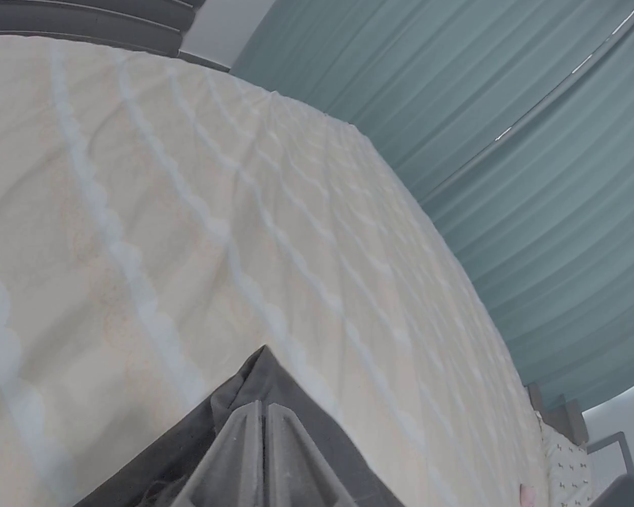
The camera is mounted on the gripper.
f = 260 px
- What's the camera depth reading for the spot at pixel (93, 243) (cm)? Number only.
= 11.9
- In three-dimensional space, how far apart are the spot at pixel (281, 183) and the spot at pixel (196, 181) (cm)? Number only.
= 12.6
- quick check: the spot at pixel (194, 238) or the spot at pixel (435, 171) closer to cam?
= spot at pixel (194, 238)
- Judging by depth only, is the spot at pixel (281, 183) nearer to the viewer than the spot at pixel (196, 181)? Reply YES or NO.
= NO
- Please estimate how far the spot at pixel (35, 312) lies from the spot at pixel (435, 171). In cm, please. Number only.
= 158.2
